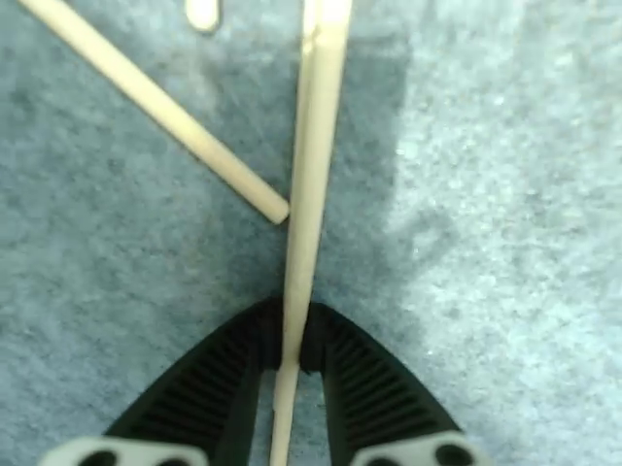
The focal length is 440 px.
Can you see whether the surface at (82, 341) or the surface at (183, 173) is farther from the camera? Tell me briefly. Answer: the surface at (82, 341)
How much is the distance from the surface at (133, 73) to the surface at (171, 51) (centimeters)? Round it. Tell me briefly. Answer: About 1cm, straight-line.
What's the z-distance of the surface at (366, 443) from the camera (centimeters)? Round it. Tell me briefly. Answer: That's 8cm.
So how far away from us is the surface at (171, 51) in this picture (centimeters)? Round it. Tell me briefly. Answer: Depth: 9cm.
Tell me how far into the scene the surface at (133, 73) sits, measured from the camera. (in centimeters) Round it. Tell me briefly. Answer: Looks like 9cm.
